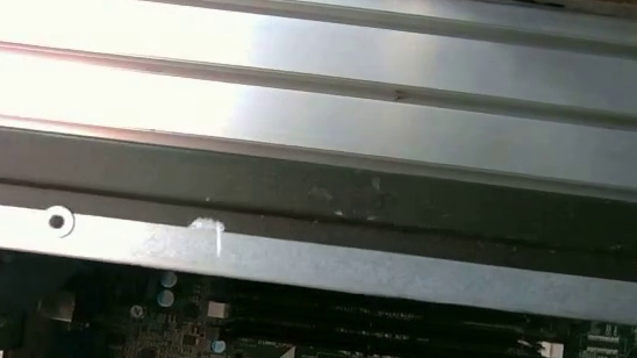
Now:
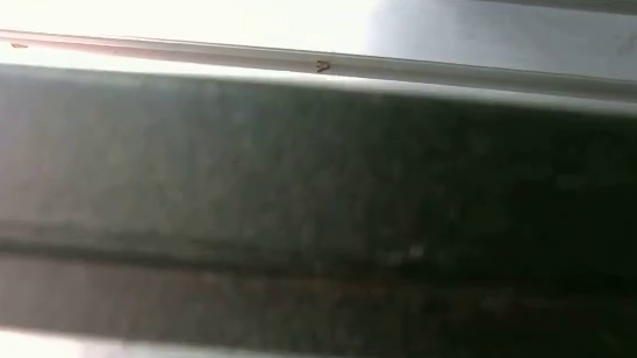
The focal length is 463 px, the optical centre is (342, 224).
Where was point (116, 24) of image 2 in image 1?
[230, 54]
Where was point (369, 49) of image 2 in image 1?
[435, 82]
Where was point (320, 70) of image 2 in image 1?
[397, 98]
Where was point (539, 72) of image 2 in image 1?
[575, 107]
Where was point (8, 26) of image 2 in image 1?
[142, 52]
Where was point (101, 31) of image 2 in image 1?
[218, 59]
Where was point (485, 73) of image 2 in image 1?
[530, 107]
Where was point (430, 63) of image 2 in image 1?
[486, 96]
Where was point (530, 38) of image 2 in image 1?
[569, 79]
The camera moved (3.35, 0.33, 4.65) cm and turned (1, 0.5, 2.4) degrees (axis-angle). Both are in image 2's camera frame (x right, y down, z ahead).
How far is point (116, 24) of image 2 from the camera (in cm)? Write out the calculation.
Same point in image 1: (230, 54)
Lens distortion: small
With the camera's turn undone = (230, 54) rotated by (-1, -0.5, -2.4) degrees = (220, 68)
Parallax in x = 220 - 116 = 104 px
Pixels from centre = 220 - 342 = -122 px
Depth = (focal length * move right - pixels from centre * move ahead) / parallax = (463 * 3.35 - (-122) * 4.65) / 104 = (1551.05 - (-567.3)) / 104 = 2118.35 / 104 = 20.4 cm
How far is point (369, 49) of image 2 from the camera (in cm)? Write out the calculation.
Same point in image 1: (435, 82)
Lens distortion: small
With the camera's turn undone = (435, 82) rotated by (-1, -0.5, -2.4) degrees = (425, 87)
Parallax in x = 425 - 369 = 56 px
Pixels from centre = 425 - 342 = 83 px
Depth = (focal length * move right - pixels from centre * move ahead) / parallax = (463 * 3.35 - 83 * 4.65) / 56 = (1551.05 - 385.95) / 56 = 1165.1 / 56 = 20.8 cm
